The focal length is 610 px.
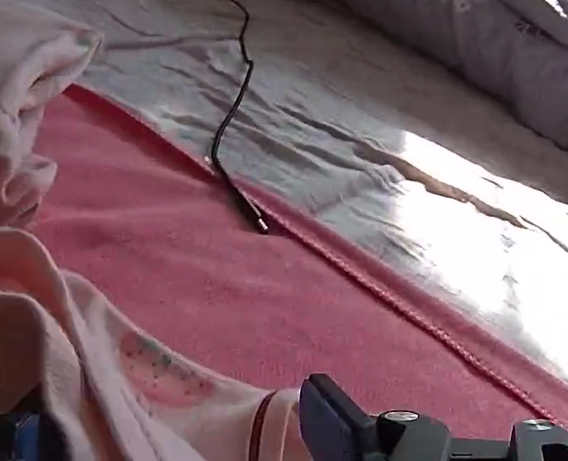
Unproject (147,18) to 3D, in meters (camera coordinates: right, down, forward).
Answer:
(-0.131, -0.212, 0.581)

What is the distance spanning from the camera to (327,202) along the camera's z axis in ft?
1.261

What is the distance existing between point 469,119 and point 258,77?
0.271m

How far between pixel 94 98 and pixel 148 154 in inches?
2.49

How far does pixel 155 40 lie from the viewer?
1.741 ft

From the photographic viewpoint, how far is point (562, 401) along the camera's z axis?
0.294 m

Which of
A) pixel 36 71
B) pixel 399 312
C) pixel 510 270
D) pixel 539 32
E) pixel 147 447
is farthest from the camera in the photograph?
pixel 539 32

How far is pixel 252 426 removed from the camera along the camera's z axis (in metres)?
0.195

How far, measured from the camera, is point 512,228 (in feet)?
1.532

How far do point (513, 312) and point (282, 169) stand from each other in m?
0.174

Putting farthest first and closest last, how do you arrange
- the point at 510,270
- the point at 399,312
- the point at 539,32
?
the point at 539,32, the point at 510,270, the point at 399,312

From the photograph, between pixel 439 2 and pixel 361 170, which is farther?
pixel 439 2

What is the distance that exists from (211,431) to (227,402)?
0.015 m

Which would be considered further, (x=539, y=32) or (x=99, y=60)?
(x=539, y=32)

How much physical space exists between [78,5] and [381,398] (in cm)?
48.3

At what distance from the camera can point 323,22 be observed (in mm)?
800

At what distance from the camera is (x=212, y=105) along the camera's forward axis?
0.453 meters

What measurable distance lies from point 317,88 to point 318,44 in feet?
0.504

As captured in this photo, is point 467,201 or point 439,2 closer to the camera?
point 467,201

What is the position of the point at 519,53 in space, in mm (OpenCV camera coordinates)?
(307, -224, 736)

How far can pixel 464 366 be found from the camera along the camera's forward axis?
293mm

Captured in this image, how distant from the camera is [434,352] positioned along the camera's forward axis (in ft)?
0.961

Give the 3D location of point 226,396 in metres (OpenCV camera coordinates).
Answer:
(-0.019, 0.057, 0.209)
